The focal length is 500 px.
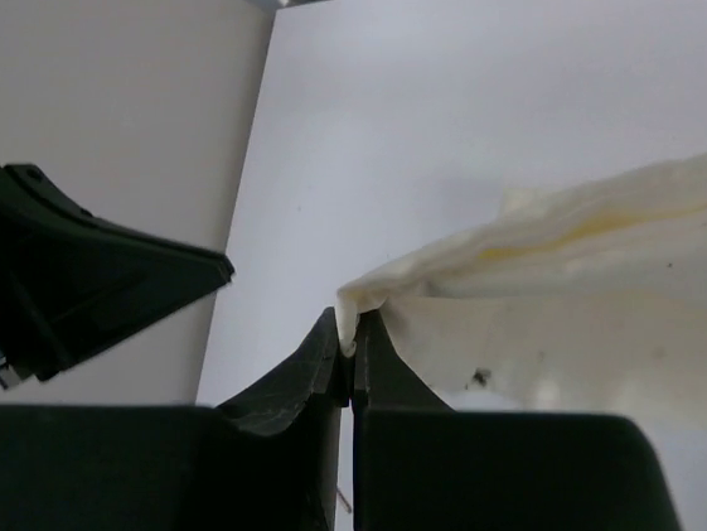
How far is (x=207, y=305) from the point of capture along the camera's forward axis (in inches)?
31.77

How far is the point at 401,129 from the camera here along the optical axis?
0.543m

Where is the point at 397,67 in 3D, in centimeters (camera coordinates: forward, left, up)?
(55.4, -5.0, 22.5)

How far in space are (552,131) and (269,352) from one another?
448 mm

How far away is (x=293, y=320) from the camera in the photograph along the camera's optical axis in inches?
25.36

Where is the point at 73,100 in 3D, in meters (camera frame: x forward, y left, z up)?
(0.606, 0.341, 0.201)

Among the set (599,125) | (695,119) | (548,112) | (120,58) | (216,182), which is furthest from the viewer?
(216,182)

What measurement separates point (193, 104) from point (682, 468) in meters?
0.699

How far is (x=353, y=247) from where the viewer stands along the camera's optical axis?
57.7 cm

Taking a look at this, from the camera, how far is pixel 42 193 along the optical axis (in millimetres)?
242

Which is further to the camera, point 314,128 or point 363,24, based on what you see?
point 314,128

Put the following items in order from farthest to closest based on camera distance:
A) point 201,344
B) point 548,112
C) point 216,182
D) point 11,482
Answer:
point 201,344 > point 216,182 > point 548,112 > point 11,482

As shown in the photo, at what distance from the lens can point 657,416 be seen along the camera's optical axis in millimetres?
338

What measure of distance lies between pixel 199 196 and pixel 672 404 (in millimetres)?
648

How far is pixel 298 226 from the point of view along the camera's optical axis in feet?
2.138

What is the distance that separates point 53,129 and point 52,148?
23mm

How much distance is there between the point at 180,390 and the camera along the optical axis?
2.657 ft

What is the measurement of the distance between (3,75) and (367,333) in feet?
2.060

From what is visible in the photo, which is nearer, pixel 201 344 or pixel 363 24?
pixel 363 24

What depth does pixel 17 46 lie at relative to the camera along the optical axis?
1.825ft

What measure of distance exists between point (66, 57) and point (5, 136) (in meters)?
0.116

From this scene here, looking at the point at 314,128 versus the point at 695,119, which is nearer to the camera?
the point at 695,119

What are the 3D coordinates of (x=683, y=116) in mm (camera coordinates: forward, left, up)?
(352, -245, 110)
